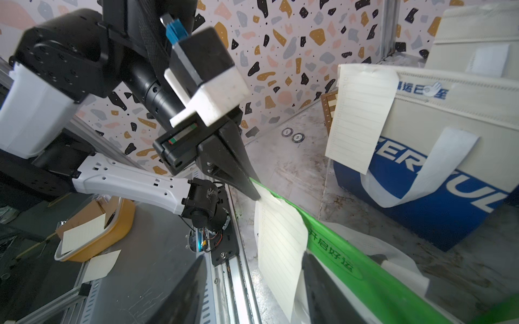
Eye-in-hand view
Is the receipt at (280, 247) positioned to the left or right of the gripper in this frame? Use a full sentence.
With the gripper as reference, the receipt at (280, 247) sits to the right.
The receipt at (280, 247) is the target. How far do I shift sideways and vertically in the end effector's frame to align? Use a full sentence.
In the tool frame, pointing the fingers straight at the receipt at (280, 247) calls for a shift of 2.4 centimeters right and 6.7 centimeters down.
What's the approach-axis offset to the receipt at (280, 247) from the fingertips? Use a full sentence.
Along the tool axis, the receipt at (280, 247) sits beyond the tool tip by 6.5 centimeters.
